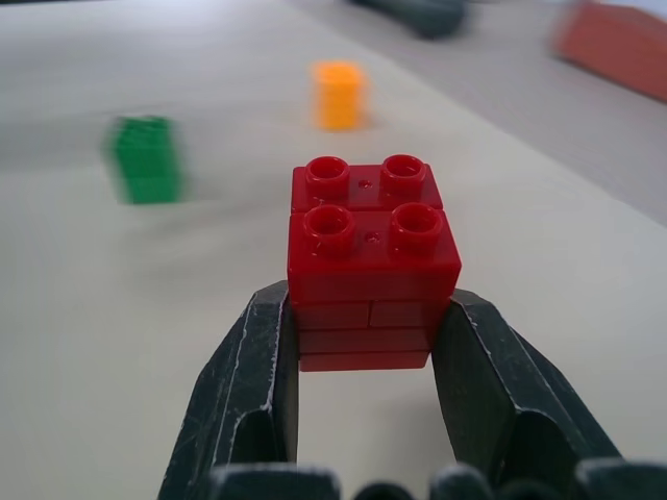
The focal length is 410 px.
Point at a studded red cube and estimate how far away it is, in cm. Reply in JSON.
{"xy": [369, 260], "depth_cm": 7.5}
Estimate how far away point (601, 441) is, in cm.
5.6
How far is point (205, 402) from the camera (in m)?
0.06
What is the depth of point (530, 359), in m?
0.07
